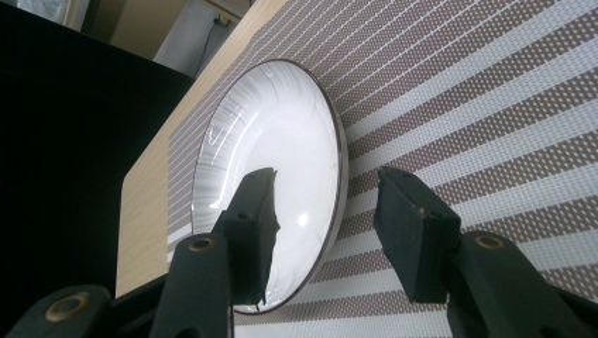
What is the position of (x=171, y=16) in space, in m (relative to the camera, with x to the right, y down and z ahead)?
(-0.606, -0.729, 1.453)

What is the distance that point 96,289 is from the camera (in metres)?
0.06

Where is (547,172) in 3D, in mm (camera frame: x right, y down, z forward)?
(101, 2, 124)

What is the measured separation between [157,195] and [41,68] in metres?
1.07

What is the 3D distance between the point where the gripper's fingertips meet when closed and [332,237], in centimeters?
6.8

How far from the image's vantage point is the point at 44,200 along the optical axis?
3.693ft

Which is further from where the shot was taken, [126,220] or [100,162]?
[100,162]

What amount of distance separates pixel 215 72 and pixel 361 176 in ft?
0.86

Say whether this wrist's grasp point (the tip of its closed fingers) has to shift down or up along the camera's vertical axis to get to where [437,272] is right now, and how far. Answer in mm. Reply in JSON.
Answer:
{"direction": "down", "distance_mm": 18}

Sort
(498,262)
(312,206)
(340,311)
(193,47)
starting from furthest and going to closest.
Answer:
(193,47) → (312,206) → (340,311) → (498,262)

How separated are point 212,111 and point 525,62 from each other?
12.08 inches

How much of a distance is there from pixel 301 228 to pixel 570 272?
0.15m

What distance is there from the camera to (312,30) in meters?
0.25

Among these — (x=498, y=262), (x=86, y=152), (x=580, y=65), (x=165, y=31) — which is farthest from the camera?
(x=165, y=31)

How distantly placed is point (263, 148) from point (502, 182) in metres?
0.18

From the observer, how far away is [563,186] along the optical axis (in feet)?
0.39

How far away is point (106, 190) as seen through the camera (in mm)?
1260

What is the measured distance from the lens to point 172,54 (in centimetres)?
203.3

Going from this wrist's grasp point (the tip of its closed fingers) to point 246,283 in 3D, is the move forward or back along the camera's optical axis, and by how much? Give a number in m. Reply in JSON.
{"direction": "back", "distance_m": 0.035}

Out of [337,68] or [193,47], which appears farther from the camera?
[193,47]

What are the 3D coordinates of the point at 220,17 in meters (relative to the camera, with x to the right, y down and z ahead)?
(-0.487, -0.949, 1.913)

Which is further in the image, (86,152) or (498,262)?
(86,152)

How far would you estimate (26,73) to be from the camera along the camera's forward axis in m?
1.10

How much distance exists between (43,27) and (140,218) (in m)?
1.09

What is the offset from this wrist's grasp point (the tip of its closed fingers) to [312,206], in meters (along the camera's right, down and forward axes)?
(0.001, 0.020, 0.106)

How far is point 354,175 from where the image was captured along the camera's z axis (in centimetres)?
19.5

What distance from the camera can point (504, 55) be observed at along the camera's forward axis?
0.14 metres
